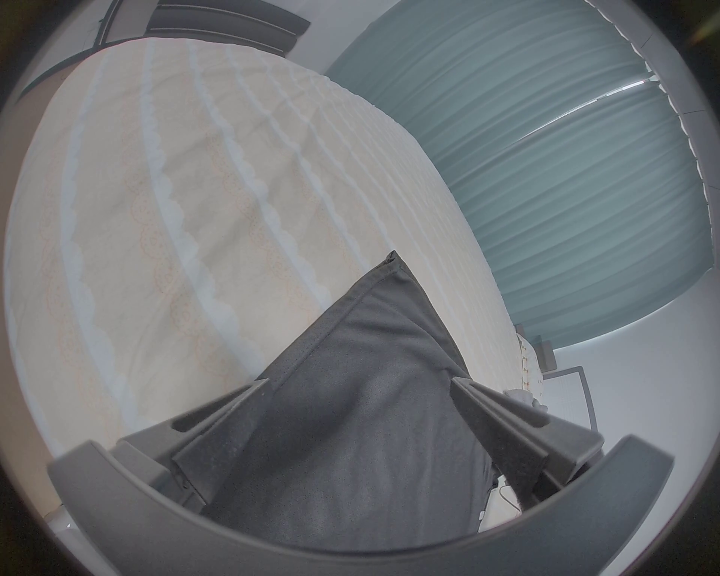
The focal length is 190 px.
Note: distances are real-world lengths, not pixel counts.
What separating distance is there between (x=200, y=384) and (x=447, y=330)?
0.31m

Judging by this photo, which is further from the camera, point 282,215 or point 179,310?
point 282,215

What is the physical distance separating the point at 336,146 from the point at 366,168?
66mm

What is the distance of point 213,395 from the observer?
87 mm

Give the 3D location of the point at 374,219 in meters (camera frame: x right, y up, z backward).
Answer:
(0.021, 0.095, -0.263)

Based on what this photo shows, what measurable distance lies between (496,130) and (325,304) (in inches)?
64.12

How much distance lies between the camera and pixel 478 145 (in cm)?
103.4

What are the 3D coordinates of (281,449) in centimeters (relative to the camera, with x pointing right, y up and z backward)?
(-4.9, -10.2, -9.6)

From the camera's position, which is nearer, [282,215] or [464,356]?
[282,215]

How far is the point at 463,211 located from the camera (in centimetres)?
129.4

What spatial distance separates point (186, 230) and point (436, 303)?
1.074ft

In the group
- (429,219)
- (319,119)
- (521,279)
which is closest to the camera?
(319,119)

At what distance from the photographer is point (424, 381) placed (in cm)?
21.4

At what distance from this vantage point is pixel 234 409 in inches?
2.45

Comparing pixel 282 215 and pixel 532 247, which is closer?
pixel 282 215

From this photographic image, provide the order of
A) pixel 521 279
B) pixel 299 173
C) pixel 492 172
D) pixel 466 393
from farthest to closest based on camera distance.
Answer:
pixel 521 279
pixel 492 172
pixel 299 173
pixel 466 393

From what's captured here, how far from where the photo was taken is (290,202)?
0.17 metres

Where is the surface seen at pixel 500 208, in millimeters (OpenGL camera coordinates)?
(1007, 563, -1135)

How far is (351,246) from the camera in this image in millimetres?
213

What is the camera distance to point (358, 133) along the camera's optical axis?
1.180 feet

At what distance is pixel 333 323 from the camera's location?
15.9 cm

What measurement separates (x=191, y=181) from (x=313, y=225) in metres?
0.12

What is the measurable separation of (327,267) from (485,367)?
45.8 centimetres
